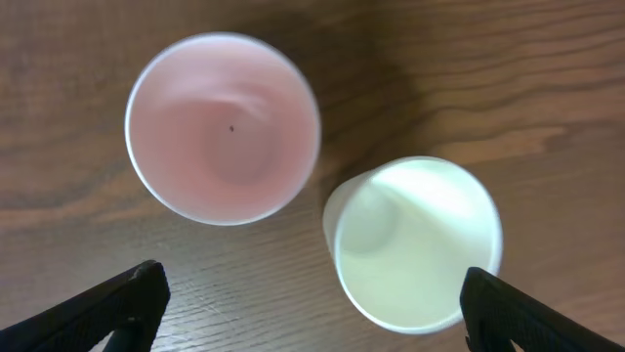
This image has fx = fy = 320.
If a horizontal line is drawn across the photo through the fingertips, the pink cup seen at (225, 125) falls above it.
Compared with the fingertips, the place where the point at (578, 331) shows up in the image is lower.
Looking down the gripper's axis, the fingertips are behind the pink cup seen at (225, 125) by 5.1 inches.
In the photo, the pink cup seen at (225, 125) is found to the left of the gripper.
